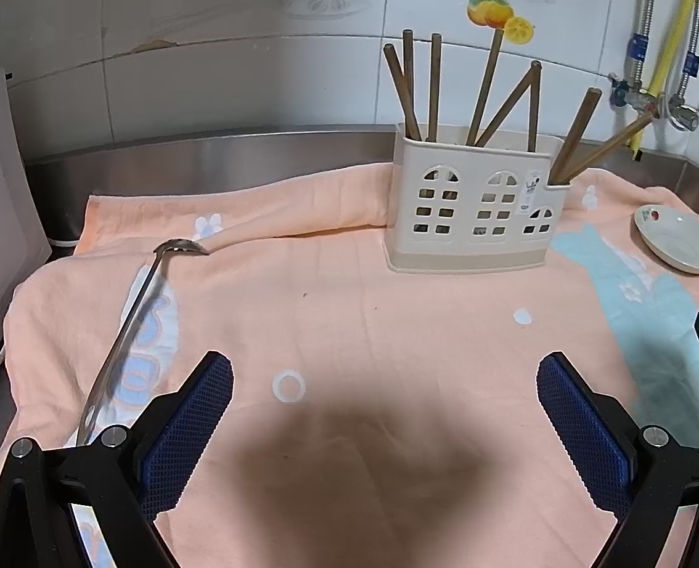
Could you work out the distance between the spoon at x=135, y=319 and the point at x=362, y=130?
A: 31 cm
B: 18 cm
A
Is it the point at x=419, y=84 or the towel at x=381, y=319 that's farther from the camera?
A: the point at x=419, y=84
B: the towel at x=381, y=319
A
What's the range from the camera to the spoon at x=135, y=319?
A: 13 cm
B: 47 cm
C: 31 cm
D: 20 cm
C
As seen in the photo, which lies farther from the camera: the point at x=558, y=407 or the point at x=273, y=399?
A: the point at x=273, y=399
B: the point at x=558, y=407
A
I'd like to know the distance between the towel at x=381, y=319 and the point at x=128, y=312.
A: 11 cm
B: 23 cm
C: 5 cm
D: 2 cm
B
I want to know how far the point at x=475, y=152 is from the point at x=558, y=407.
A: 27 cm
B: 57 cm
A
